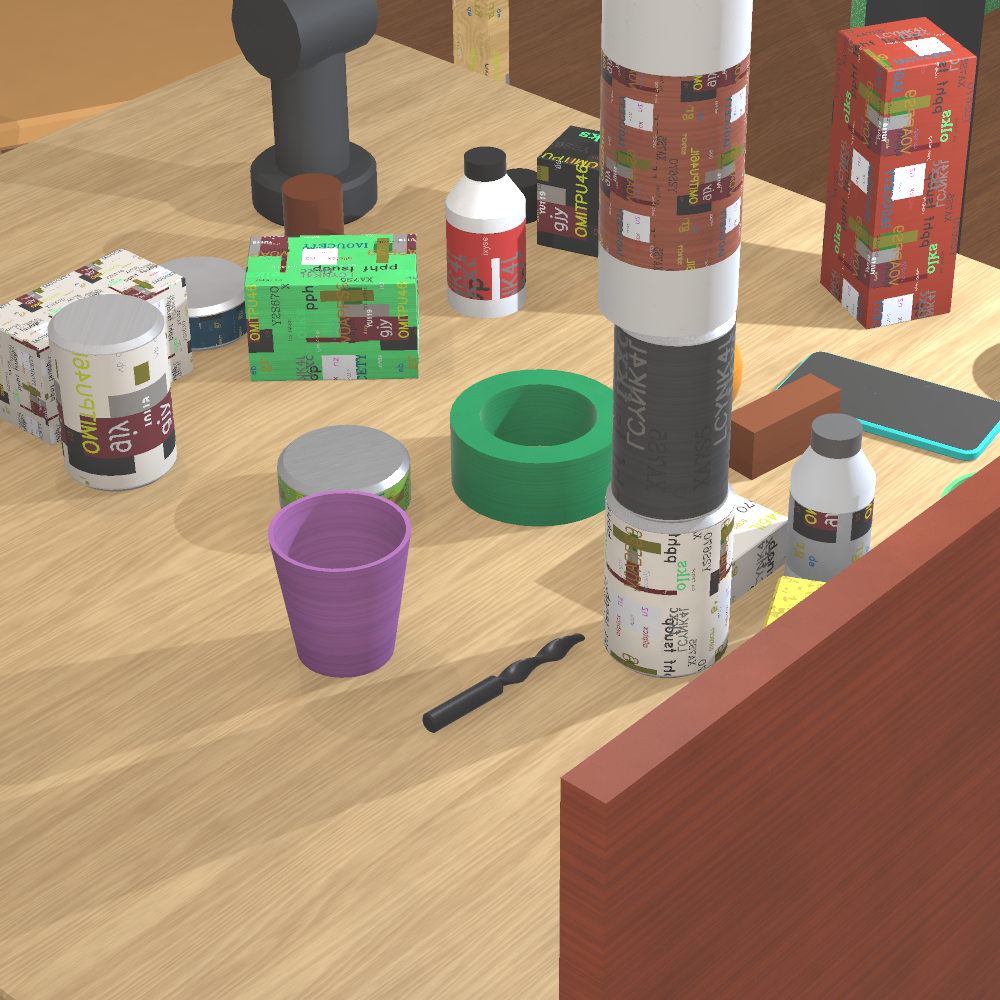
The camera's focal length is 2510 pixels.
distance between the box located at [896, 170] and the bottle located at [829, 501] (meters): 0.3
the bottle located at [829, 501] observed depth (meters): 1.5
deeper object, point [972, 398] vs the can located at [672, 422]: point [972, 398]
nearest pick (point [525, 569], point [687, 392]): point [687, 392]
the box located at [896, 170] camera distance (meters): 1.7
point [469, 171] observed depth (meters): 1.8
